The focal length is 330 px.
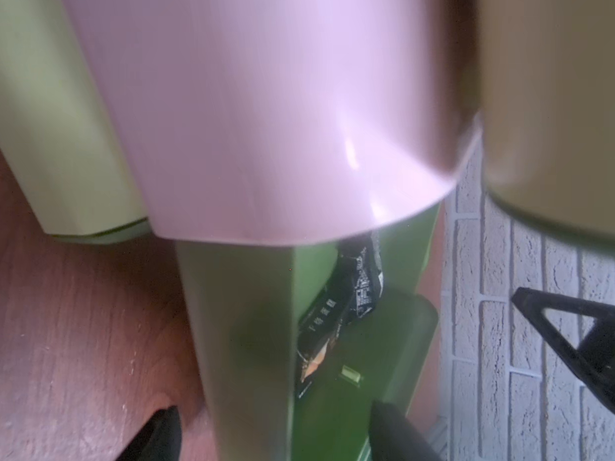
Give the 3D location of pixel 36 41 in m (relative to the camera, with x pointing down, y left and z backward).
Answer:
(-0.040, 0.062, -0.070)

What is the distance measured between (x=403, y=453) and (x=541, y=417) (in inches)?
26.75

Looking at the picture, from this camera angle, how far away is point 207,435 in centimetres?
19.4

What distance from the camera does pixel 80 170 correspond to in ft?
0.266

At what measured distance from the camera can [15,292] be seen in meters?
0.120

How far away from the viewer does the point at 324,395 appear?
0.696 ft

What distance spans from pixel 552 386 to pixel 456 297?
18.6cm

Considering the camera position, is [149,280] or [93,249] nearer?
[93,249]

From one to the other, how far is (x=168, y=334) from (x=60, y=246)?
68 mm

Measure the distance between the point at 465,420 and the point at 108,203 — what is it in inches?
29.54

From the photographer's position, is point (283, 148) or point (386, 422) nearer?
point (283, 148)

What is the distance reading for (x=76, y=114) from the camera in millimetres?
75

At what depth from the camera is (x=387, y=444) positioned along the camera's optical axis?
84 millimetres

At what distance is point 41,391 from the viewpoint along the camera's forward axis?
12.7 cm

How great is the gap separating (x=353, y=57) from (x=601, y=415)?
72.6cm

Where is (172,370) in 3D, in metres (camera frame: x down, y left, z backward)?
(0.070, 0.073, -0.175)

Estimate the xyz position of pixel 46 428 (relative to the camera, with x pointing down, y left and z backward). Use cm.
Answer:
(7.6, 10.7, -12.9)

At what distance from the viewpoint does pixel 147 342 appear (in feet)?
0.537

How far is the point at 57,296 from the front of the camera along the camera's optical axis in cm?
13.1

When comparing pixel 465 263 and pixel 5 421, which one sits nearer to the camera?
pixel 5 421

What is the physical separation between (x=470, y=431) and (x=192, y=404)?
646mm

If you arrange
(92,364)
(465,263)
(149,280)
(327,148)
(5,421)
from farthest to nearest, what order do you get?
(465,263), (149,280), (92,364), (5,421), (327,148)

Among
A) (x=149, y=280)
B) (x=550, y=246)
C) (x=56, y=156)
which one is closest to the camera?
(x=56, y=156)
